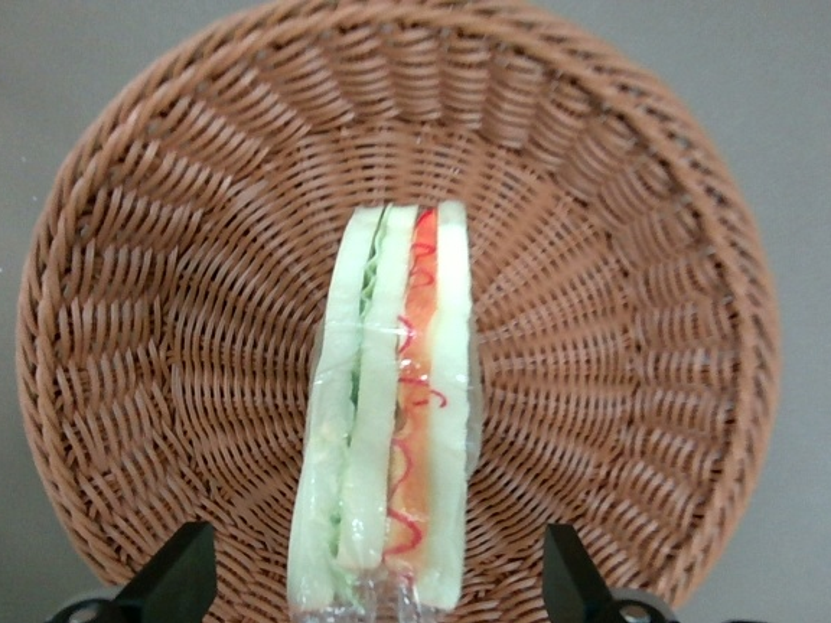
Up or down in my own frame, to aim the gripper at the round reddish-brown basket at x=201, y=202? Up.
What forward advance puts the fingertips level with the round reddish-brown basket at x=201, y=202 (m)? 0.095 m.
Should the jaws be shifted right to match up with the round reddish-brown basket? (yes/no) No.
